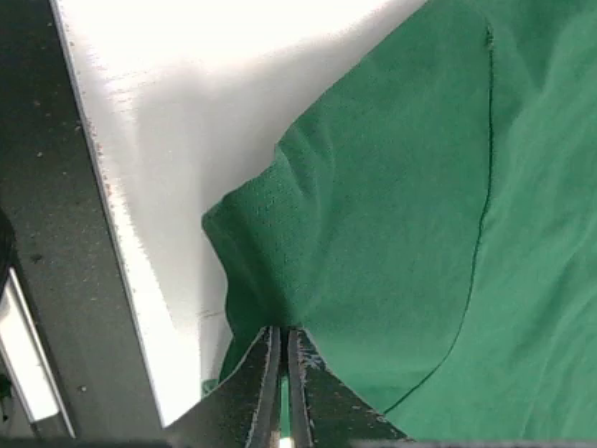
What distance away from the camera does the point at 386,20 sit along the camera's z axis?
0.23 m

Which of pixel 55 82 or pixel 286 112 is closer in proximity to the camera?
pixel 55 82

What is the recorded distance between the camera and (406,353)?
27.1cm

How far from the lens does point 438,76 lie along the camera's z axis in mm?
232

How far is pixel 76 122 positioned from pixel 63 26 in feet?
0.10

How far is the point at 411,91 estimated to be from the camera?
9.01 inches

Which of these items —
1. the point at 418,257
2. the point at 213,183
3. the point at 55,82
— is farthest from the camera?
the point at 418,257

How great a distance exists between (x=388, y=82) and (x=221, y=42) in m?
0.07

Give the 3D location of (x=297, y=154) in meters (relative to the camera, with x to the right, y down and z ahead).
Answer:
(-0.001, -0.026, 0.213)

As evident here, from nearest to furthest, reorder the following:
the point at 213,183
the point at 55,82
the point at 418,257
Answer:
the point at 55,82 < the point at 213,183 < the point at 418,257

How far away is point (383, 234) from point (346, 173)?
35mm

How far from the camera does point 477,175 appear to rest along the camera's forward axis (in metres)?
0.26

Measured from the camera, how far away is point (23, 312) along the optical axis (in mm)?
202

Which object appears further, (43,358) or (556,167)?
(556,167)

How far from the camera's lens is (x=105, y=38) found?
18.5 cm

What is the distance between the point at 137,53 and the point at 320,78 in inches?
2.77

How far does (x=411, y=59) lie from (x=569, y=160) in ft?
0.36

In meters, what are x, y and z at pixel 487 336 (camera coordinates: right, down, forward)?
(0.101, 0.061, 0.302)

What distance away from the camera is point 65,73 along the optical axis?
0.608 ft

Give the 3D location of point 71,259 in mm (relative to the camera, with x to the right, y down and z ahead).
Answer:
(-84, 13, 204)

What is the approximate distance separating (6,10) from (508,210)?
0.22 meters

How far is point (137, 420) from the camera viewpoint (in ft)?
0.78
